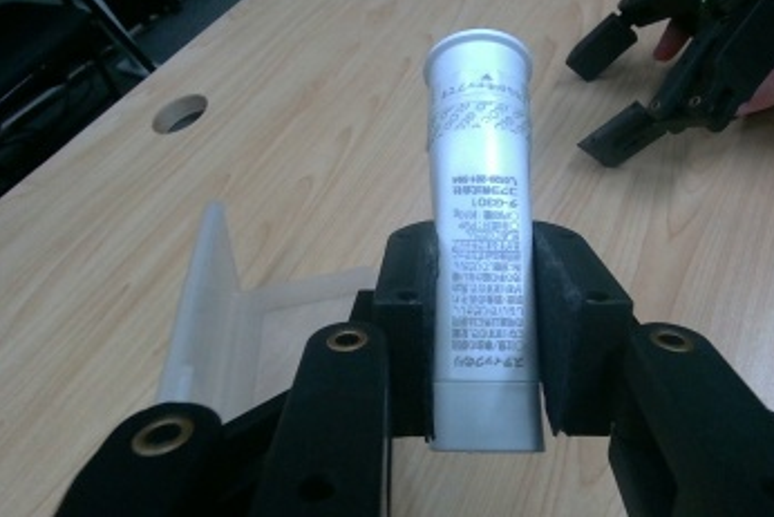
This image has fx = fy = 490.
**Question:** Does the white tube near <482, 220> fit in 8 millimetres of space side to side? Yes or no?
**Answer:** No

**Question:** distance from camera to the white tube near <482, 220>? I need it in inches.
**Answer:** 3.9 inches or so.

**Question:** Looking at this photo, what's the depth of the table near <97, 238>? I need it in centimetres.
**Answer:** Somewhere near 32.9 centimetres.

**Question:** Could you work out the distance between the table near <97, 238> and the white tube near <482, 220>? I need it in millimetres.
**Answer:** Around 332 millimetres.

